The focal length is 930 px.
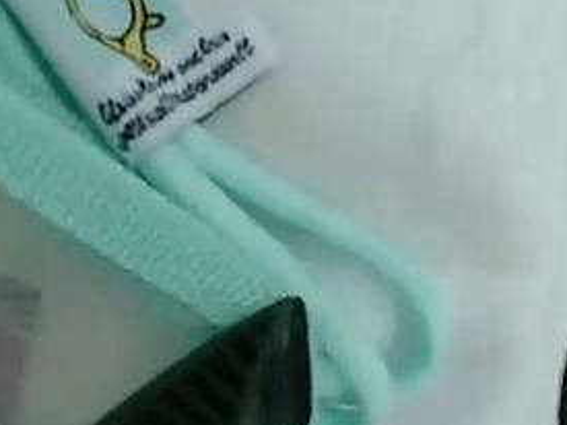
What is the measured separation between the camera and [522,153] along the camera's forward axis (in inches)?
5.57

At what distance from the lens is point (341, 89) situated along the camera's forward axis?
0.142 meters

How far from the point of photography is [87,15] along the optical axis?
0.459 ft

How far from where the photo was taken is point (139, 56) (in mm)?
141

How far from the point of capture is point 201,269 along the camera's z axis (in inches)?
5.51

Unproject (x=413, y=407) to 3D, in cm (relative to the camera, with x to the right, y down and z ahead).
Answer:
(2.2, 3.2, 15.3)

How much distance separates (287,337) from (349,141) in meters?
0.035

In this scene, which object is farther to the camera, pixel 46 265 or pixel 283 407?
pixel 46 265

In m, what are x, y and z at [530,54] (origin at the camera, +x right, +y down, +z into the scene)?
(0.037, -0.024, 0.138)

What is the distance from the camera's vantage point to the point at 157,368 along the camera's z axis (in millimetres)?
158

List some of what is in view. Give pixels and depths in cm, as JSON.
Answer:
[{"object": "small label", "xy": [157, 42], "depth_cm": 14.1}]

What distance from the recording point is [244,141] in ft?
0.483

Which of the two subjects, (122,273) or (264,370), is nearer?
(264,370)

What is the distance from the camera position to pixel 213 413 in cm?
11.1

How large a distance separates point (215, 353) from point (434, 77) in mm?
54

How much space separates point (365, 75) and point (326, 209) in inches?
0.86

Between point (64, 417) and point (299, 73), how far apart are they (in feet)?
0.230
